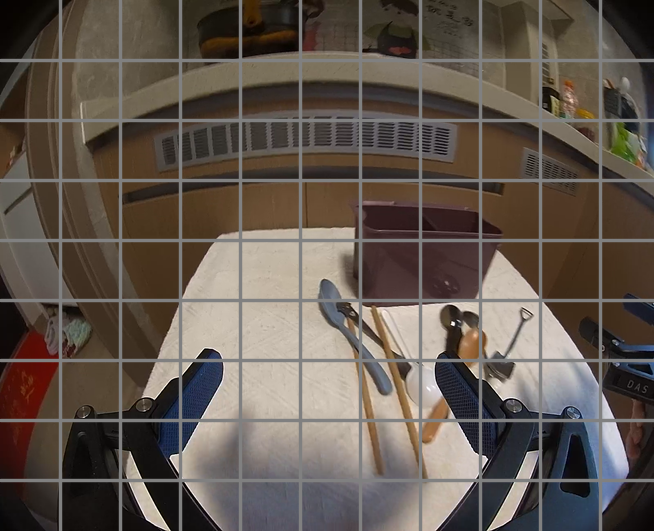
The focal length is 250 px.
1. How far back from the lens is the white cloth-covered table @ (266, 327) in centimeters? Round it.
28
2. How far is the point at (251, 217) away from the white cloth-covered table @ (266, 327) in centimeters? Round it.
27
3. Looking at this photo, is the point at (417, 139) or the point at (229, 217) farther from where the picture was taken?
point at (229, 217)
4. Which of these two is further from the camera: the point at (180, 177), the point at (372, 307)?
point at (180, 177)
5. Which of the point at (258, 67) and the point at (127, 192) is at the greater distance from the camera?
point at (127, 192)
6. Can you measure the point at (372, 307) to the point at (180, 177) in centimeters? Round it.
43
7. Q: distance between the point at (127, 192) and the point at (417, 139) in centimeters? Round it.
61
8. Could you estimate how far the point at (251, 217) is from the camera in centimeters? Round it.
47
